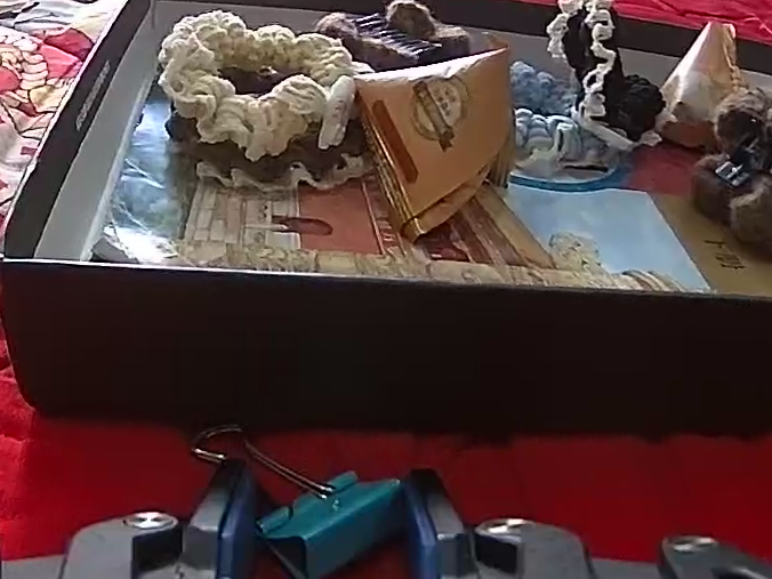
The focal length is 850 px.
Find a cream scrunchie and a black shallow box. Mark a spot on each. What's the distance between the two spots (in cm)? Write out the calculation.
Cream scrunchie: pixel (206, 42), depth ≈ 26.5 cm
Black shallow box: pixel (193, 346), depth ≈ 17.2 cm
Difference in the image plane ≈ 9.1 cm
Depth difference = 26.5 − 17.2 = 9.3 cm
Total distance = √(difference in the image plane² + depth difference²) = √(9.1² + 9.3²) = 13.0 cm
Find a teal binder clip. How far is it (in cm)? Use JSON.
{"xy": [345, 516], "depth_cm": 13.0}
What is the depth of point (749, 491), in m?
0.182
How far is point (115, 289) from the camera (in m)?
0.163
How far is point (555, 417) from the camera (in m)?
0.190
